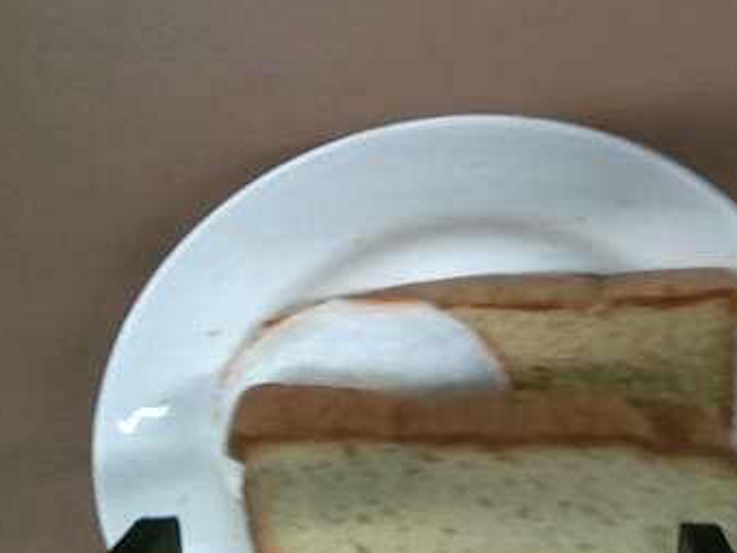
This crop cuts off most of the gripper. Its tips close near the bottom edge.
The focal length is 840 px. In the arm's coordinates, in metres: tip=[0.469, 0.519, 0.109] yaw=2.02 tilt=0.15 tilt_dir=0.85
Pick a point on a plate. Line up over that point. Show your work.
Plate: pixel (445, 181)
Spot straight below the gripper: (435, 386)
Gap right in the image ≈ 0.004 m
Gap up in the image ≈ 0.055 m
Image right, in the arm's axes = (cos(yaw), sin(yaw)) = (cos(2.02), sin(2.02)) = (-0.434, 0.901)
Image up, in the arm's axes = (-sin(yaw), cos(yaw)) = (-0.901, -0.434)
Move = gap right × image right + gap up × image up = 0.004 × (-0.434, 0.901) + 0.055 × (-0.901, -0.434) = (-0.051, -0.020) m
Target = tip + move = (0.469, 0.519) + (-0.051, -0.020) = (0.418, 0.499) m
Distance to move = √((-0.051)² + (-0.020)²) = 0.055 m
Lined up already (within 0.02 m)? 0.055 ≥ 0.02, so no
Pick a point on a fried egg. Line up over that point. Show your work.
Fried egg: pixel (371, 348)
Spot straight below the gripper: (435, 386)
Gap right in the image ≈ -0.019 m
Gap up in the image ≈ 0.007 m
Image right, in the arm's axes = (cos(yaw), sin(yaw)) = (cos(2.02), sin(2.02)) = (-0.434, 0.901)
Image up, in the arm's axes = (-sin(yaw), cos(yaw)) = (-0.901, -0.434)
Move = gap right × image right + gap up × image up = -0.019 × (-0.434, 0.901) + 0.007 × (-0.901, -0.434) = (0.002, -0.020) m
Target = tip + move = (0.469, 0.519) + (0.002, -0.020) = (0.471, 0.499) m
Distance to move = √(0.002² + (-0.020)²) = 0.02010 m
Lined up already (within 0.02 m)? 0.02010 ≥ 0.02, so no
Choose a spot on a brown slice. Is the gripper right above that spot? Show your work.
Brown slice: pixel (629, 343)
Spot straight below the gripper: (435, 386)
Gap right in the image ≈ 0.055 m
Gap up in the image ≈ 0.008 m
Image right, in the arm's axes = (cos(yaw), sin(yaw)) = (cos(2.02), sin(2.02)) = (-0.434, 0.901)
Image up, in the arm's axes = (-sin(yaw), cos(yaw)) = (-0.901, -0.434)
Move = gap right × image right + gap up × image up = 0.055 × (-0.434, 0.901) + 0.008 × (-0.901, -0.434) = (-0.031, 0.046) m
Target = tip + move = (0.469, 0.519) + (-0.031, 0.046) = (0.438, 0.565) m
Distance to move = √((-0.031)² + 0.046²) = 0.055 m
Lined up (within 0.02 m)? 0.055 ≥ 0.02, so no
